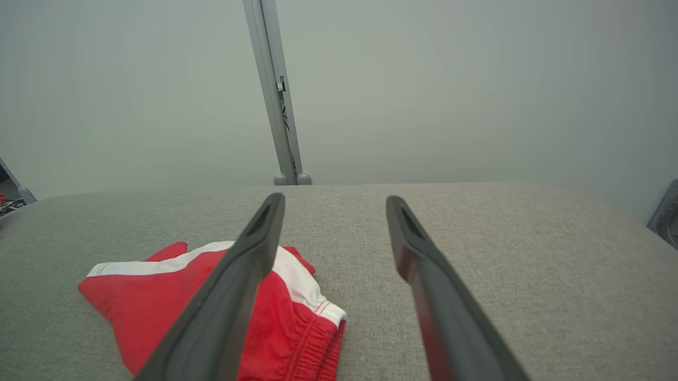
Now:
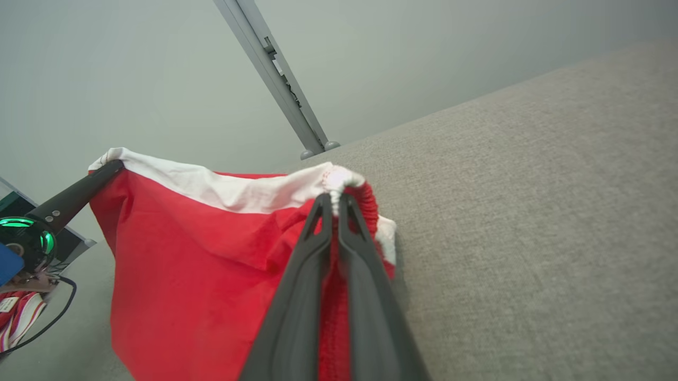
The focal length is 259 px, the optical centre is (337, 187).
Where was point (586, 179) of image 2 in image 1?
[459, 259]
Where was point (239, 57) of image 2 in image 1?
[252, 81]
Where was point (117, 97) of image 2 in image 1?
[123, 69]
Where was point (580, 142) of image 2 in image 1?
[466, 236]
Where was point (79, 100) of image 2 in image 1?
[83, 57]
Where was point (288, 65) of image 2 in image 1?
[291, 101]
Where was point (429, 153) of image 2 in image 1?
[378, 214]
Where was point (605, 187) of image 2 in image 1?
[467, 267]
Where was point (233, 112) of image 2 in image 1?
[228, 121]
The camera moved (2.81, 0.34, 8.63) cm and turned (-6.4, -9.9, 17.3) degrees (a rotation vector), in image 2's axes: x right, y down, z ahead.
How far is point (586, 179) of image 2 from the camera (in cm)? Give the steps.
Match in image 1: (459, 259)
Lens distortion: too large to triangulate
Estimated depth ≈ 14.8 cm
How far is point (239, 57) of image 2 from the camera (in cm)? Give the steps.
Match in image 1: (252, 81)
Lens distortion: small
Corrected for the turn = (252, 81) rotated by (6.4, 9.9, -17.3) degrees = (265, 76)
Shift in x = 265 - 239 = 26 px
Pixels from centre = 265 - 337 = -72 px
Depth = (focal length × move right - pixels from centre × move ahead) / shift = (259 × 2.81 - (-72) × 8.63) / 26 = (727.79 - (-621.36)) / 26 = 1349.15 / 26 = 51.9 cm
